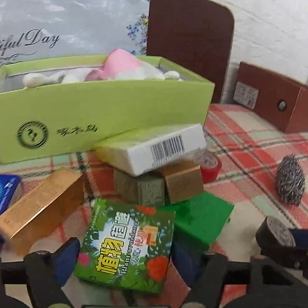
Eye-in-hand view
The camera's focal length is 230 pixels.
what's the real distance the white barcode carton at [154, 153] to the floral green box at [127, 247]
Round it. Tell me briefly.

I get 3 in.

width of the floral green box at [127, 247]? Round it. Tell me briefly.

Maybe 2 in.

